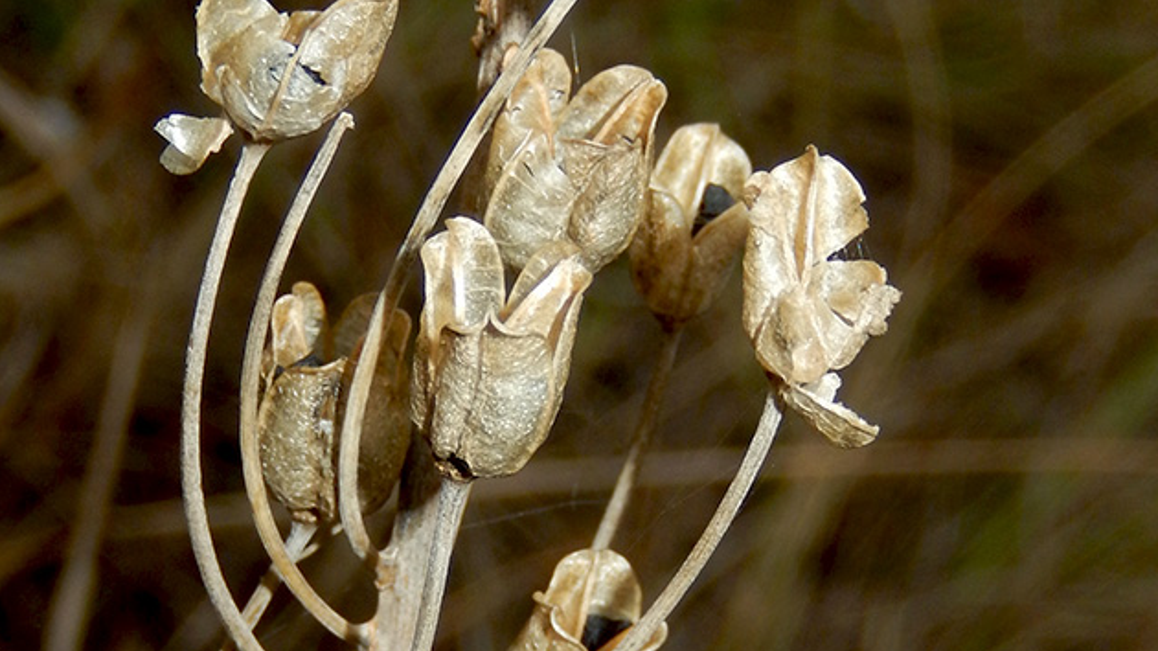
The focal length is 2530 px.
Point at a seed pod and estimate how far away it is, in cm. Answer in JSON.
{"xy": [811, 289], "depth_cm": 12.6}
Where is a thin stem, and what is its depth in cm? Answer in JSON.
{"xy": [425, 228], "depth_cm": 12.1}
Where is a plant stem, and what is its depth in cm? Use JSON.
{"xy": [192, 438], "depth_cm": 12.6}
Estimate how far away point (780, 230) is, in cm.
12.6
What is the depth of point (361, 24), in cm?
12.6
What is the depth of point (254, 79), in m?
0.13
